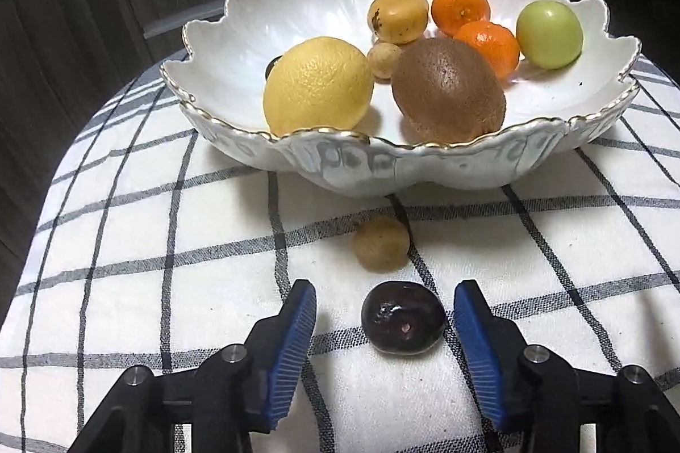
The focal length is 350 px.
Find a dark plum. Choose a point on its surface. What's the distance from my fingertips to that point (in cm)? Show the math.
Where the fingertips would meet: pixel (384, 290), depth: about 13.1 cm
Dark plum: pixel (403, 319), depth: about 11.1 cm
Ahead = object depth - fingertip depth = 11.1 - 13.1 = -2.0 cm
Right of the fingertips: about 0.6 cm
Down from the fingertips: about 0.5 cm
Total distance = sqrt(ahead^2 + right^2 + down^2) = sqrt((-2.0)^2 + 0.6^2 + 0.5^2) = 2.1 cm
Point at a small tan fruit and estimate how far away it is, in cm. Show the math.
Location: (381, 243)
Edges: (369, 218), (395, 270)
Size in pixels = sqrt((395 - 369)^2 + (270 - 218)^2) = 58 px
Actual size: about 2.4 cm
Depth = focal length * actual size / size in pixels = 350 * 2.4 / 58 = 14.5 cm
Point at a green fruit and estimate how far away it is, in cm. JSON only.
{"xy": [549, 34], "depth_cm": 18.5}
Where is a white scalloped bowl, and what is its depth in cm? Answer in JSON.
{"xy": [332, 165], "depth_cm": 11.2}
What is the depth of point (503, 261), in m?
0.15
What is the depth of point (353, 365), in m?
0.12
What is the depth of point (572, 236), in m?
0.15
